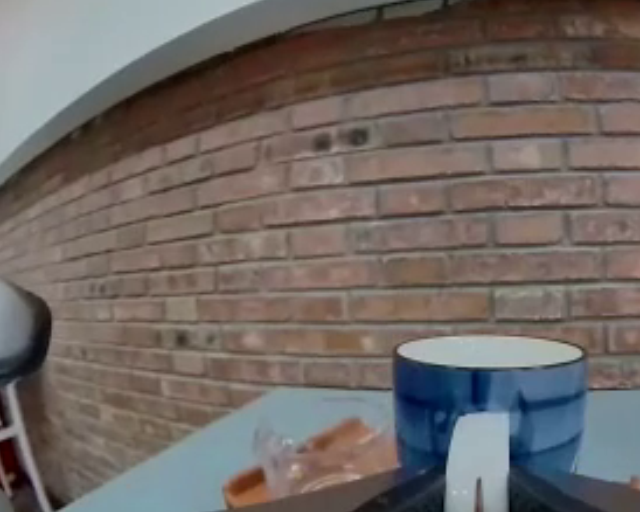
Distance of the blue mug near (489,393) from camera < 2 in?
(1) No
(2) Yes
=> 1
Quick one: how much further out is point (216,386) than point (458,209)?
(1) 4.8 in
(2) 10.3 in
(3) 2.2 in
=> 2
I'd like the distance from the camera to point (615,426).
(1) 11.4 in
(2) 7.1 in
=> 1
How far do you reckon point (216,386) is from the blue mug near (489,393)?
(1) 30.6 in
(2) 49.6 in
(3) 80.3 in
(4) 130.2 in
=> 1
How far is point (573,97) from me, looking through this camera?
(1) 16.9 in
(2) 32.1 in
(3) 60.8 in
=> 1
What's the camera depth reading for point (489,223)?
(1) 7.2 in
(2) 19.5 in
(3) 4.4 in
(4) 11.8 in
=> 2
